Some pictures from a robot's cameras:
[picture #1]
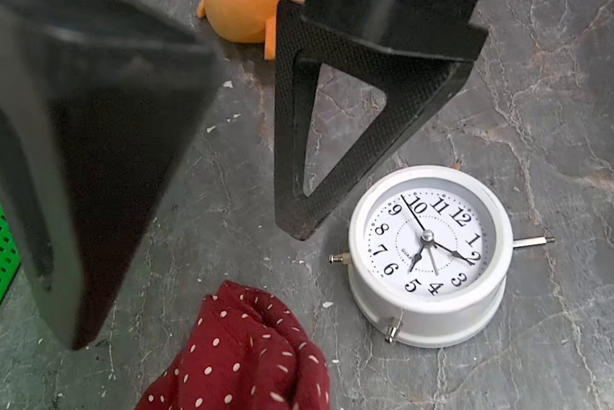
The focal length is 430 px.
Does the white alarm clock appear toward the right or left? right
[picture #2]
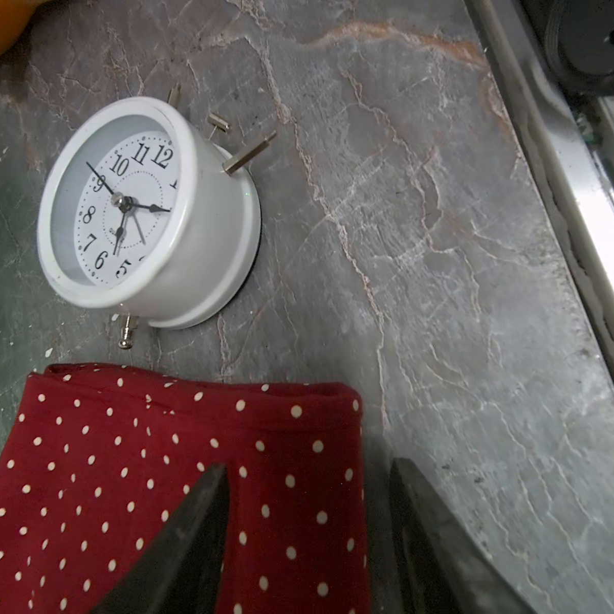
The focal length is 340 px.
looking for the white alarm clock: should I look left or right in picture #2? left
